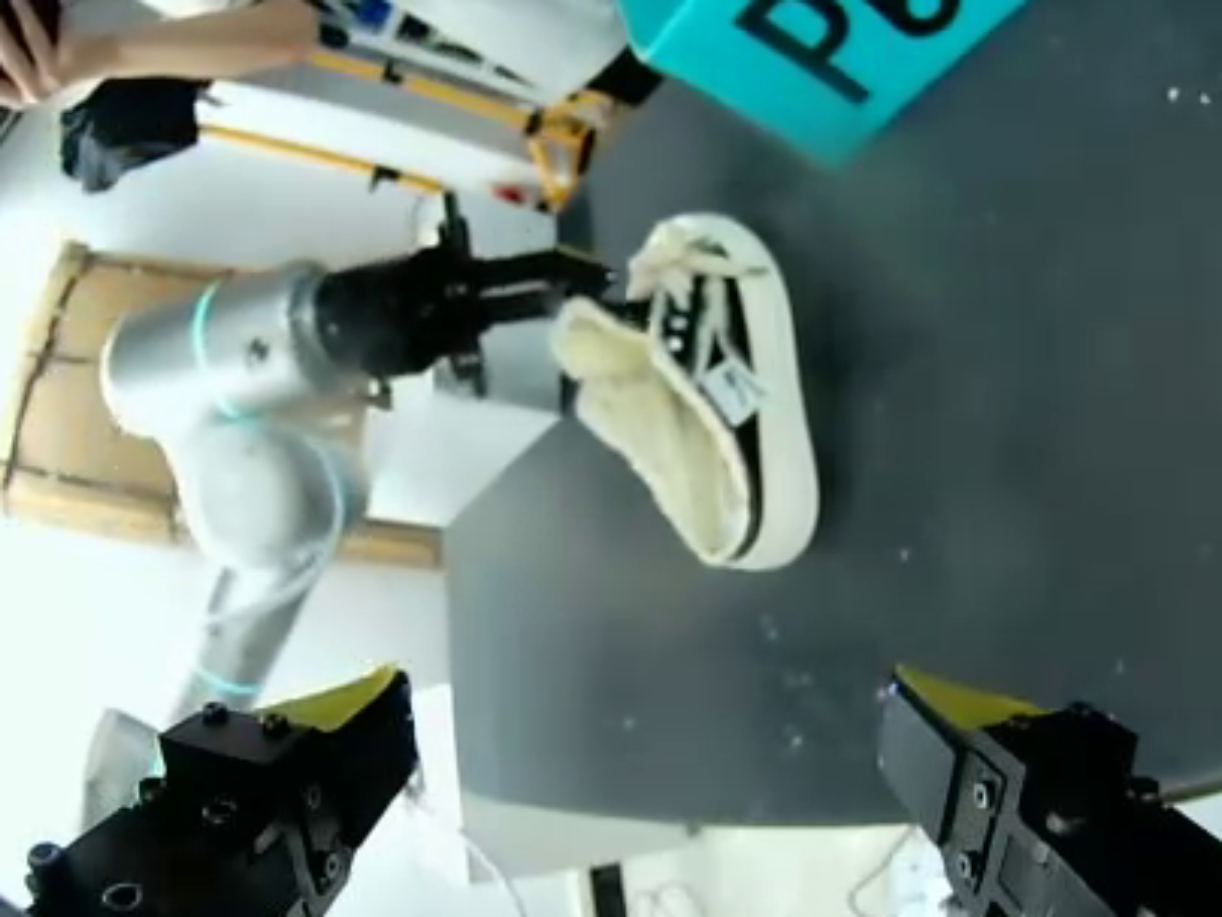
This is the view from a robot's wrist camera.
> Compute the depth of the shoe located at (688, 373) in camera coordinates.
Estimated at 0.350 m.
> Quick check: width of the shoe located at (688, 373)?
Roughly 0.130 m.
